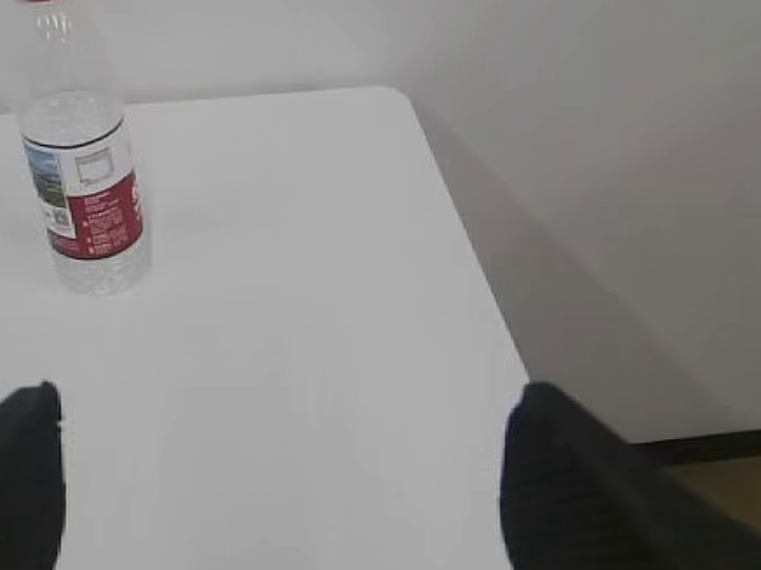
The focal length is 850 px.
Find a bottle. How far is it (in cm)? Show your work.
Location: (68, 101)
Edge pixels: (23, 135), (122, 111)
Size in pixels = √((122 - 23)² + (135 - 111)²) = 102 px
True size ≈ 5.7 cm
Distance = focal length · true size / size in pixels = 850 · 5.7 / 102 = 47.5 cm
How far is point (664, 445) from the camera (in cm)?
131.7
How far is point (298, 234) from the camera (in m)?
0.615
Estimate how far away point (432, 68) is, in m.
0.766
